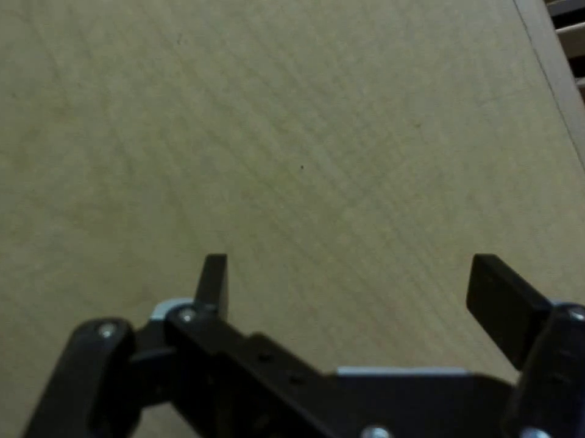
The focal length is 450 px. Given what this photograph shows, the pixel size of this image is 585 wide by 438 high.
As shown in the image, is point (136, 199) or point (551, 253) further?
point (551, 253)

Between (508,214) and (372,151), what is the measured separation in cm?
8.9

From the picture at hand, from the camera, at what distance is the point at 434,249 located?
235 mm

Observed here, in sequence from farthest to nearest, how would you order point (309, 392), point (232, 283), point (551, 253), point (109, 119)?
point (551, 253), point (232, 283), point (109, 119), point (309, 392)

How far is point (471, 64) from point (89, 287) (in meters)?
0.205

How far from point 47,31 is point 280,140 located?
10.0 cm

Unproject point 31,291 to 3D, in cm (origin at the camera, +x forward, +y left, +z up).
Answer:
(17.7, 10.7, -3.0)

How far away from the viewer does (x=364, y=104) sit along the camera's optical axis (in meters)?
0.208

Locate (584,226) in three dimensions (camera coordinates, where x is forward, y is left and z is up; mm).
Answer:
(265, -165, -4)

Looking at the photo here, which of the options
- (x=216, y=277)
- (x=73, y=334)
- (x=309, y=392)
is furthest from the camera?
(x=216, y=277)

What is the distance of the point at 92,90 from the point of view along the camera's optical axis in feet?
0.557

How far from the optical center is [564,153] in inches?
9.87

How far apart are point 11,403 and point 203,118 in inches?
5.70

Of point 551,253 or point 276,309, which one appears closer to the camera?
point 276,309

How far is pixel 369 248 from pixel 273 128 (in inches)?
2.99

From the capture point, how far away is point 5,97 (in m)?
0.160

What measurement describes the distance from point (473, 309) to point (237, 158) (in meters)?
0.110

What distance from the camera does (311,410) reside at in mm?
75

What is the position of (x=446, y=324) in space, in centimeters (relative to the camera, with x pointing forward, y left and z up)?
(24.7, -8.3, -5.7)

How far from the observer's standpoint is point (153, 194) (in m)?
0.184

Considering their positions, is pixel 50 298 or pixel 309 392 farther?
pixel 50 298

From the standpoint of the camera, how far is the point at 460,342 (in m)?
0.252

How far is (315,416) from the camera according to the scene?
0.241 ft
